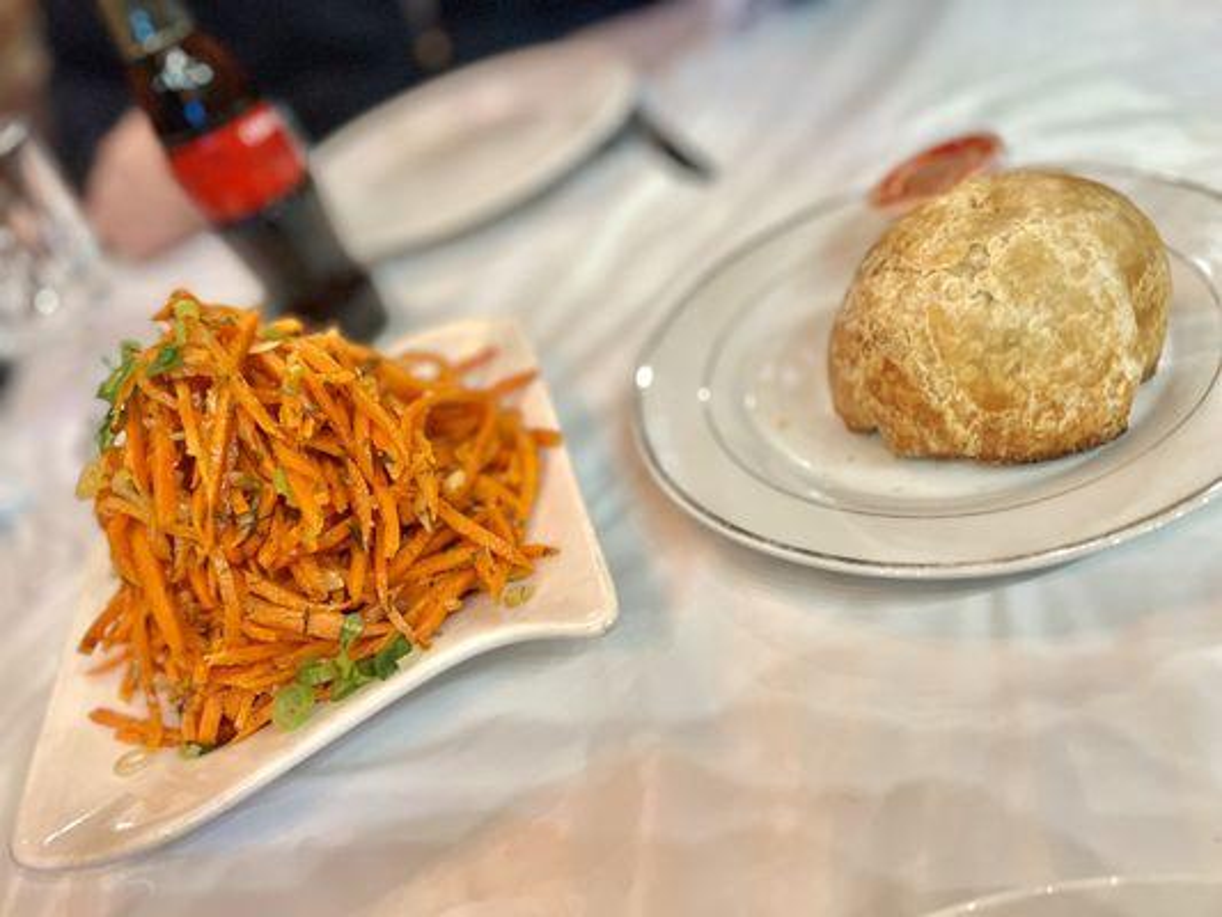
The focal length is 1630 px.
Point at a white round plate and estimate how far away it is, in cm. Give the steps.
Location: (471, 145)
Edges: (331, 209), (629, 69)
Span in pixels = √((629 - 331)² + (209 - 69)²) = 329 px
True span ≈ 18.5 cm
Depth = focal length · true span / span in pixels = 1630 · 18.5 / 329 = 91.7 cm
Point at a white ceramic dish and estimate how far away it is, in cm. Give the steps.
Location: (228, 776)
Edges: (12, 849), (581, 496)
Span in pixels = √((581 - 12)² + (849 - 496)²) = 670 px
True span ≈ 21.6 cm
Depth = focal length · true span / span in pixels = 1630 · 21.6 / 670 = 52.5 cm
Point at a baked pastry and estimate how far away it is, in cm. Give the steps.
Location: (1003, 322)
Edges: (833, 397), (1165, 251)
Span in pixels = √((1165 - 833)² + (397 - 251)²) = 363 px
True span ≈ 11.6 cm
Depth = focal length · true span / span in pixels = 1630 · 11.6 / 363 = 52.1 cm
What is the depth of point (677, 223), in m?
0.801
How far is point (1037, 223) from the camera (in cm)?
51.6
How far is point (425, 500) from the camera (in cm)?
56.0
